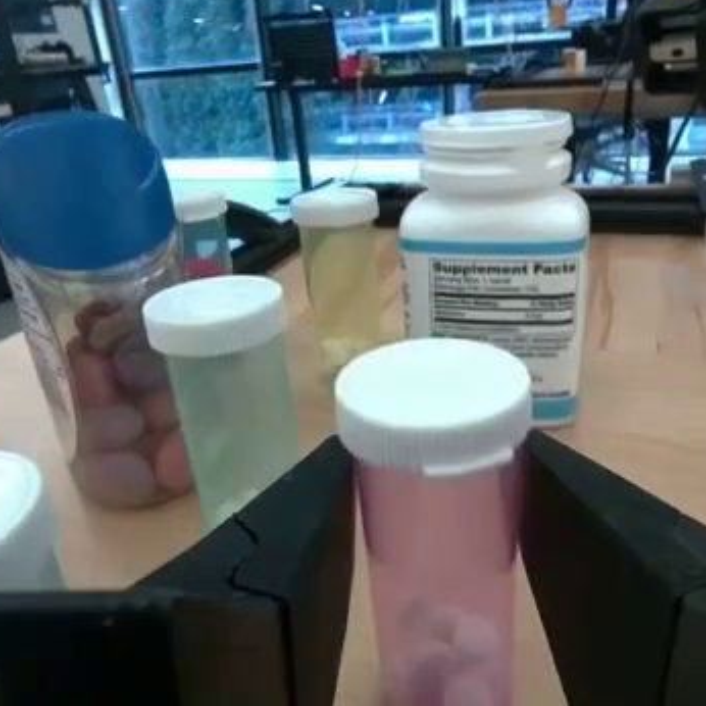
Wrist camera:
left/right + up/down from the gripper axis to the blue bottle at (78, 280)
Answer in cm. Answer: 7.1 cm to the left; 2.1 cm up
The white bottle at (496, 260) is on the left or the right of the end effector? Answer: Right
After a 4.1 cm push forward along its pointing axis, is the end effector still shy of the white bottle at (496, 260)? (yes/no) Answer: Yes
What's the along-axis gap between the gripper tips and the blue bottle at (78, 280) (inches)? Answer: 1.5 in
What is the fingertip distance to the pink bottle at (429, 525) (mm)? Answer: 22 mm
